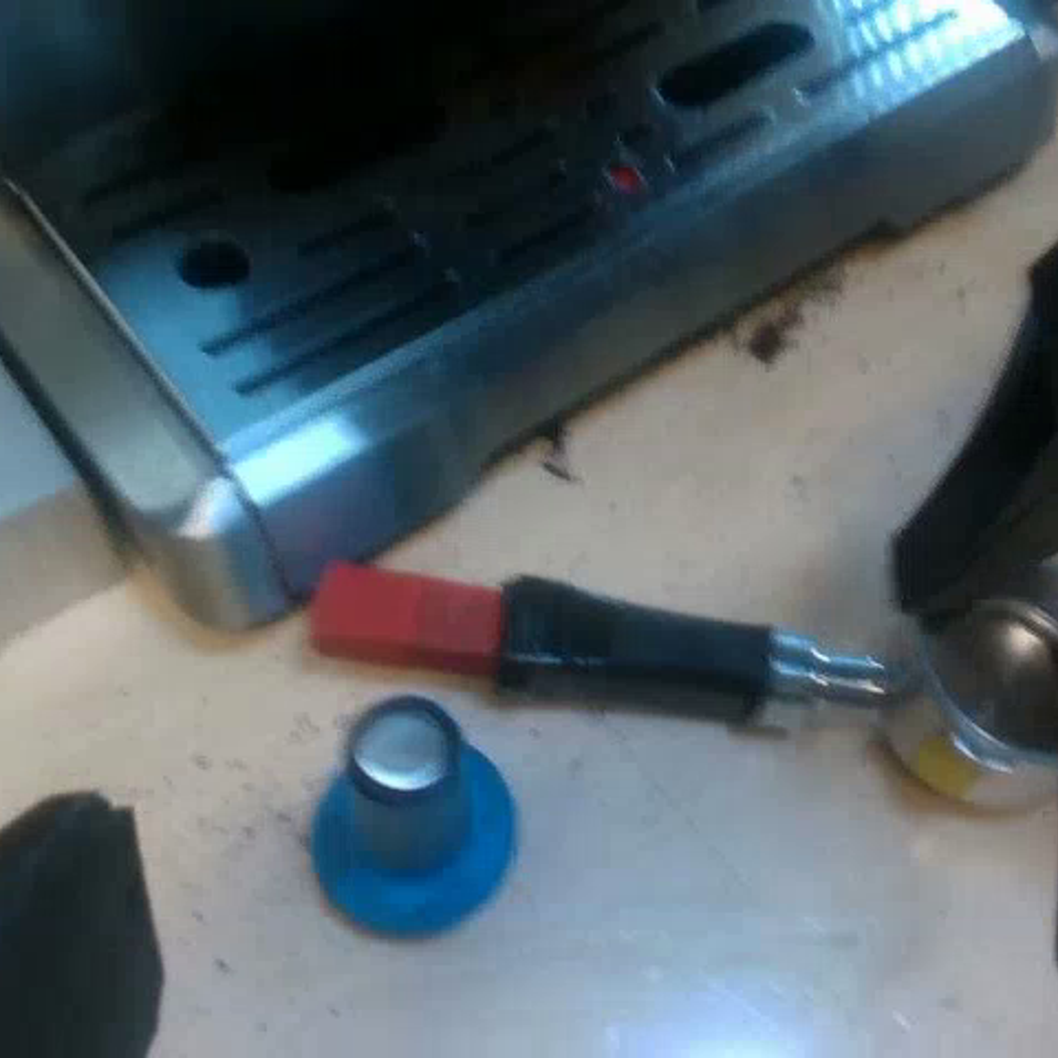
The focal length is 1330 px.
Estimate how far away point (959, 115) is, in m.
0.409
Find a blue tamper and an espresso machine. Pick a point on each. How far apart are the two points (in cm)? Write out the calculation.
Blue tamper: pixel (413, 812), depth ~ 27.7 cm
Espresso machine: pixel (505, 265), depth ~ 35.8 cm
Gap across the image ~ 13.2 cm
Depth gap = 35.8 - 27.7 = 8.1 cm
Distance = sqrt(gap across the image**2 + depth gap**2) = sqrt(13.2**2 + 8.1**2) = 15.5 cm
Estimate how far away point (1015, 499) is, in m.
0.262
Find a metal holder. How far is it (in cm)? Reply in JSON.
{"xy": [726, 662], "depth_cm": 33.8}
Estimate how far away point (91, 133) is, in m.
0.368
